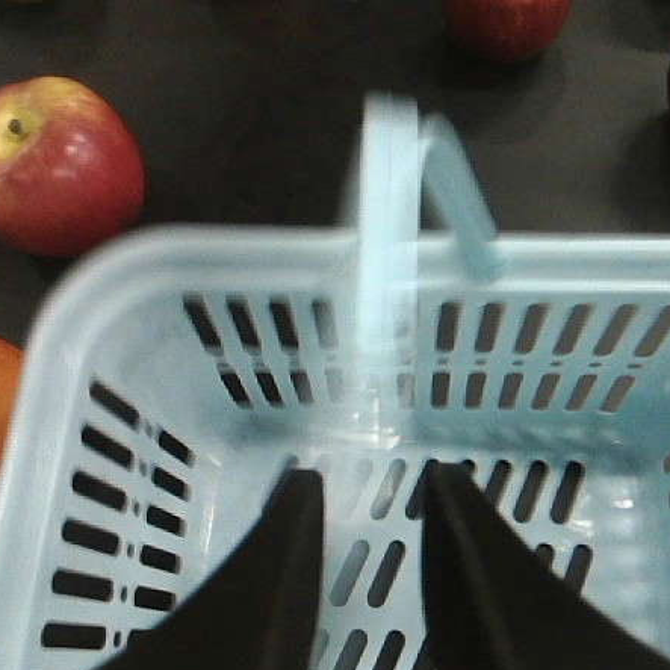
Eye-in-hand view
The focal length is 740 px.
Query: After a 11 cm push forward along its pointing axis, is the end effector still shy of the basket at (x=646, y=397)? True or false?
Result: True
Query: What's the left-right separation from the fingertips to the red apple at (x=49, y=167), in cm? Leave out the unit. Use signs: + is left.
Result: 16.1
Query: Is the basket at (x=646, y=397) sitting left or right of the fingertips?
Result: right
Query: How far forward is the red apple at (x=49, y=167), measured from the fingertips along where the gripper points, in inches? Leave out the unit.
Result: 11.4
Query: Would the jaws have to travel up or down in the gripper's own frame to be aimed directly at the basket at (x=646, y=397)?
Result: down
